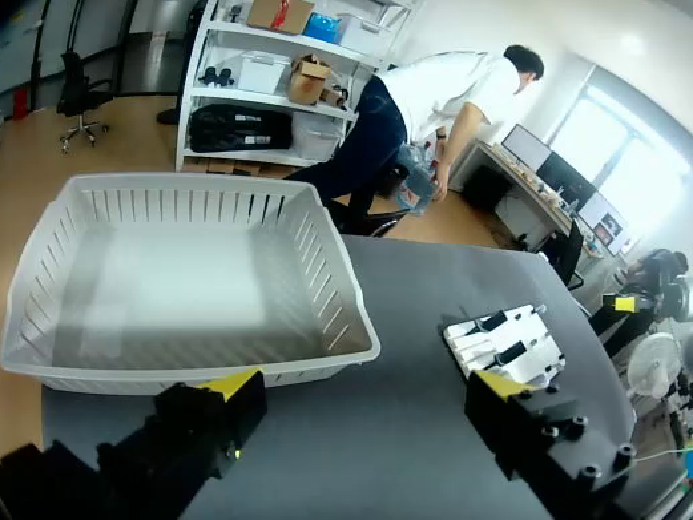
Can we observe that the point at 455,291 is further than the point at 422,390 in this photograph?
Yes

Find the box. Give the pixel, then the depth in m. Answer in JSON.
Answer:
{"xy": [341, 294], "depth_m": 0.269}

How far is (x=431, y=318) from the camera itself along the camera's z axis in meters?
0.378

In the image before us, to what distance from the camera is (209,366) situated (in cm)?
22.6

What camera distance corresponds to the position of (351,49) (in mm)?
1326

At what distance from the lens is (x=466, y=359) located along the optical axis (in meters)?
0.334

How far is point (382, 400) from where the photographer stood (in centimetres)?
26.3

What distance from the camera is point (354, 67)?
1789 millimetres

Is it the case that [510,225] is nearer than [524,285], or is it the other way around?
[524,285]

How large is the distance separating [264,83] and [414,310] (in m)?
1.626

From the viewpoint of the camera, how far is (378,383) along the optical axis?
0.277m

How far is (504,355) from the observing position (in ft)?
1.124

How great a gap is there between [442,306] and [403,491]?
0.901 ft

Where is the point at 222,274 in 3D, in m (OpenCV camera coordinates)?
(-0.143, 0.016, 0.301)

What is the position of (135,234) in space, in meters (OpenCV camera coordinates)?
(-0.267, -0.034, 0.278)

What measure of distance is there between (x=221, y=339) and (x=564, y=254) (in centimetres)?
169.2

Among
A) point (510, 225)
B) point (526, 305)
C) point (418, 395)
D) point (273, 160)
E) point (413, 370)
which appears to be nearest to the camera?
point (418, 395)

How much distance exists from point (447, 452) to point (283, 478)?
0.176 metres
